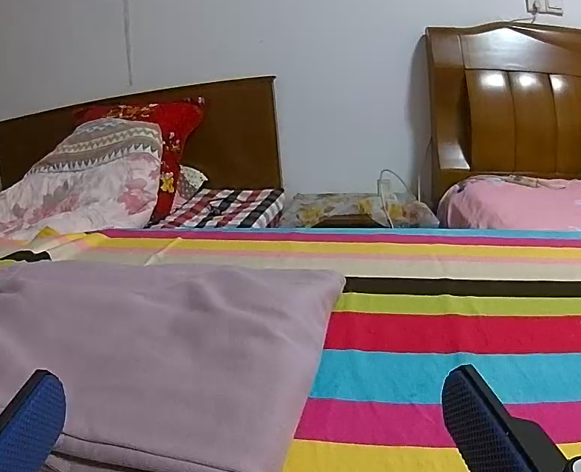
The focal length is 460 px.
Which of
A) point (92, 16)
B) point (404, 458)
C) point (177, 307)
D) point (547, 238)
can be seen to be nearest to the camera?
point (404, 458)

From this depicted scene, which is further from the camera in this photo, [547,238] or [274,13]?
[274,13]

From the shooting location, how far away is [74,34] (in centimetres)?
186.3

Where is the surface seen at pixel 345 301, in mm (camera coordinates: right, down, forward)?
(54, 63, 442)

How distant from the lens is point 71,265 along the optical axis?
401 millimetres

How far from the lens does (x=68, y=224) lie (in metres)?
1.210

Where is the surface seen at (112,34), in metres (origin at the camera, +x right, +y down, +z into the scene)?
(-0.796, -0.926, 1.842)

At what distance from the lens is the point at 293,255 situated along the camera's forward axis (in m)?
0.588

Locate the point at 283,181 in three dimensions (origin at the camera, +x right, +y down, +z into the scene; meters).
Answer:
(-0.027, -0.227, 1.916)

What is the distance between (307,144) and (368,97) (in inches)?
12.49

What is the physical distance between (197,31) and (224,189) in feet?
2.276

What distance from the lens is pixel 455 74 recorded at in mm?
1587

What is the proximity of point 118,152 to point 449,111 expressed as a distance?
1.232 m

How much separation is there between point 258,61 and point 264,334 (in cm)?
168.4

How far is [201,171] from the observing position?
192.2 cm

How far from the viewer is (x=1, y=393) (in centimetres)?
22.6

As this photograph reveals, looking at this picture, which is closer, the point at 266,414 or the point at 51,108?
the point at 266,414

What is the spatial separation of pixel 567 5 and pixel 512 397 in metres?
1.942

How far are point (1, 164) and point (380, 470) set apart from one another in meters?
2.491

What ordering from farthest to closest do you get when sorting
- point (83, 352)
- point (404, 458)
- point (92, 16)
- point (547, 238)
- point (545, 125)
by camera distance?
point (92, 16) → point (545, 125) → point (547, 238) → point (83, 352) → point (404, 458)

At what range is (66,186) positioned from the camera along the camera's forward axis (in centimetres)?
150.3

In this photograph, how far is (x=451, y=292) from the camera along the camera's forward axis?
445 mm

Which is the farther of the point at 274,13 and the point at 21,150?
the point at 21,150
